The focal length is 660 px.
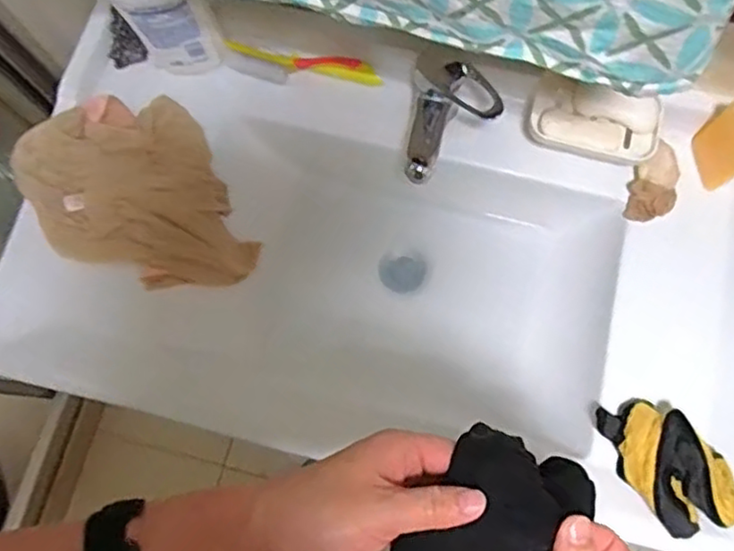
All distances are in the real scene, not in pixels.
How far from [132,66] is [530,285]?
532 mm

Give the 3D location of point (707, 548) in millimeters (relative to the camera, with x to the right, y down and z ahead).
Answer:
(316, 253, 604)

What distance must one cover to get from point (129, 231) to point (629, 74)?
52.5cm

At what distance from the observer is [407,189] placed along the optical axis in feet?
2.712

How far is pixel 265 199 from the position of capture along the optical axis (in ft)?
2.729

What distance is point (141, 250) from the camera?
72.0 cm

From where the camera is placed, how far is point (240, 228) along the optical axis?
2.752ft

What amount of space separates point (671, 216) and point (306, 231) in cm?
43.4

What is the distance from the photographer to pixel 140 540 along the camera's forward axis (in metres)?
0.362

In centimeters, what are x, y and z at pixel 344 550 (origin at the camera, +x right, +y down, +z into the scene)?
(-1.2, 15.1, 36.7)

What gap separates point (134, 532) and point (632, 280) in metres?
0.547

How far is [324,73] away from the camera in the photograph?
0.758 m

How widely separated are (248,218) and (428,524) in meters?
0.543

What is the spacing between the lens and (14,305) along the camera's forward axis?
2.289 feet

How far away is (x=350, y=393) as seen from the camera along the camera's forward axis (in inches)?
30.79

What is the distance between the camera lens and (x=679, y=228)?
0.701 m

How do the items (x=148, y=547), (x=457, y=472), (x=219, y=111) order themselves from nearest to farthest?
(x=148, y=547) < (x=457, y=472) < (x=219, y=111)

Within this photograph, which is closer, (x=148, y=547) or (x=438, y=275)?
(x=148, y=547)

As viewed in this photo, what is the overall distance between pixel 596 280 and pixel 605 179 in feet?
0.386

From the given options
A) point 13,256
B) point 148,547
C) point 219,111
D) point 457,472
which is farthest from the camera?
point 219,111

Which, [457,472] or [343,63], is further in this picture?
[343,63]

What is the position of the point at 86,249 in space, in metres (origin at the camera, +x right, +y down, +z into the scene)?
(-0.296, -0.028, 0.709)

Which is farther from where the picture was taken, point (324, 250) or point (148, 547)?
point (324, 250)
